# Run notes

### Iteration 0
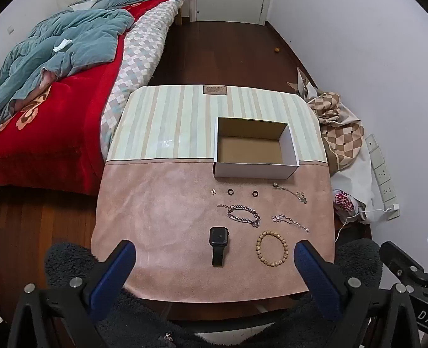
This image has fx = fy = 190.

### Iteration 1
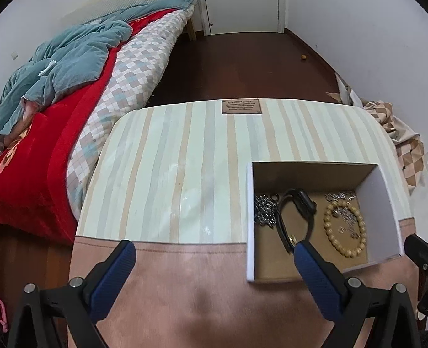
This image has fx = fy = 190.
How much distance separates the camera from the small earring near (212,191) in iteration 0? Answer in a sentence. The small earring near (212,191) in iteration 0 has a depth from the camera of 427 mm.
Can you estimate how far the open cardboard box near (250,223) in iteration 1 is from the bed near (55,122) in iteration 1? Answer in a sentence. A straight line from the bed near (55,122) in iteration 1 to the open cardboard box near (250,223) in iteration 1 would be 502 mm long.
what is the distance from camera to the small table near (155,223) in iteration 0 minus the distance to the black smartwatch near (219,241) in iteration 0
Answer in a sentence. The difference in camera distance, the small table near (155,223) in iteration 0 minus the black smartwatch near (219,241) in iteration 0, is 55 mm.
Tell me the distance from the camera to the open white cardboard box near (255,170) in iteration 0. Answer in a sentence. From where the picture was taken, the open white cardboard box near (255,170) in iteration 0 is about 410 mm away.
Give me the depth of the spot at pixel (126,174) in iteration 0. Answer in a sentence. The spot at pixel (126,174) in iteration 0 appears at a camera distance of 435 mm.
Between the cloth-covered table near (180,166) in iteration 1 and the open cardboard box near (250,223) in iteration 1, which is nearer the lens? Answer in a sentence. Checking the open cardboard box near (250,223) in iteration 1 against the cloth-covered table near (180,166) in iteration 1, the one with less depth is the open cardboard box.
